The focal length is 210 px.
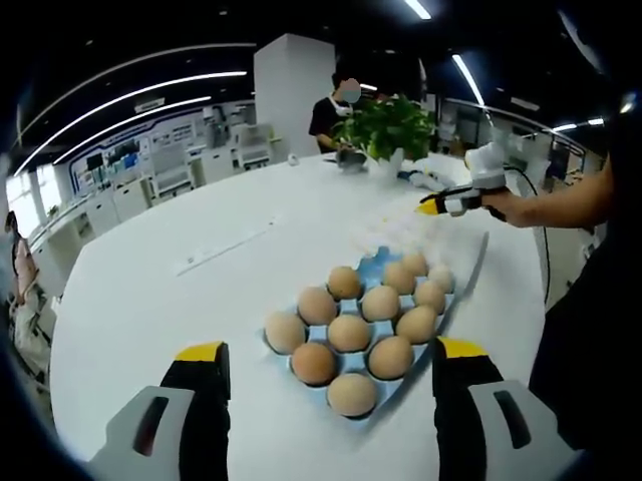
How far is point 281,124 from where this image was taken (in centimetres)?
286.0

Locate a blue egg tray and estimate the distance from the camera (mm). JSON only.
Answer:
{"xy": [373, 263], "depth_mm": 316}

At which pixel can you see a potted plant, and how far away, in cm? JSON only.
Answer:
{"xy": [386, 125], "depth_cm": 61.1}

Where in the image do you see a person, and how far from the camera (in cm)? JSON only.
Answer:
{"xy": [336, 105], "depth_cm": 130.4}

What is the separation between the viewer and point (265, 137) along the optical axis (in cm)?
245.0

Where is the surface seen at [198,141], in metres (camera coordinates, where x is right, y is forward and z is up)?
(-3.941, 5.056, 3.115)

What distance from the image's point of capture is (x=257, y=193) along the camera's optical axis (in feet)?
2.172

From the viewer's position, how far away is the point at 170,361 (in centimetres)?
18.6

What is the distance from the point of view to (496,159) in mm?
240

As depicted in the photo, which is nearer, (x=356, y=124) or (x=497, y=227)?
(x=497, y=227)

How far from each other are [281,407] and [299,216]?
0.413 meters

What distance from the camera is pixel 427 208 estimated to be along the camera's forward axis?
1.182ft

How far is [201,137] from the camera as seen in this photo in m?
5.057

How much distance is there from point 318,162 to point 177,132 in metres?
6.394

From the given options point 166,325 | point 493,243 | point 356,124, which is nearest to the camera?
point 166,325

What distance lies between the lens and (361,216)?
0.499 m

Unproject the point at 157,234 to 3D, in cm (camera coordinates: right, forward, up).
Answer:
(-48.2, 46.4, 2.6)

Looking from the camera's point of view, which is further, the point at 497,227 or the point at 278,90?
the point at 278,90

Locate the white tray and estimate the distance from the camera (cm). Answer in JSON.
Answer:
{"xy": [401, 232], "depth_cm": 37.0}

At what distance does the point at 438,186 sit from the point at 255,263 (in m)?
0.644

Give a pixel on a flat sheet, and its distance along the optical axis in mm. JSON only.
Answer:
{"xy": [221, 246], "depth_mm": 407}

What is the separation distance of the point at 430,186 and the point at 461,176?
423 mm
